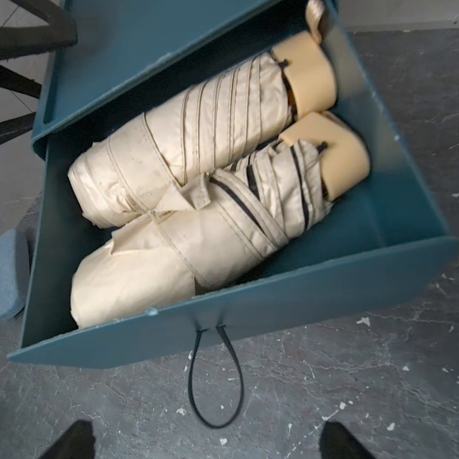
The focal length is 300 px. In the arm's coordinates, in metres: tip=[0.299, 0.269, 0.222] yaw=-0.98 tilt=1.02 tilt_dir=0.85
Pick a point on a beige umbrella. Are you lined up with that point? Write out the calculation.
Beige umbrella: at (219, 222)
Where the gripper would land, going straight down: (304, 439)
Gap right in the picture ≈ -0.001 m
Gap up in the picture ≈ 0.081 m
Picture right, in the arm's axes = (cos(yaw), sin(yaw)) = (cos(-0.98), sin(-0.98)) = (0.557, -0.830)
Picture up, in the arm's axes = (-sin(yaw), cos(yaw)) = (0.830, 0.557)
Move = gap right × picture right + gap up × picture up = -0.001 × (0.557, -0.830) + 0.081 × (0.830, 0.557) = (0.067, 0.046) m
Goal = tip + move = (0.299, 0.269) + (0.067, 0.046) = (0.366, 0.315) m
Length of the move = √(0.067² + 0.046²) = 0.081 m
Lined up (within 0.02 m)? 0.081 ≥ 0.02, so no
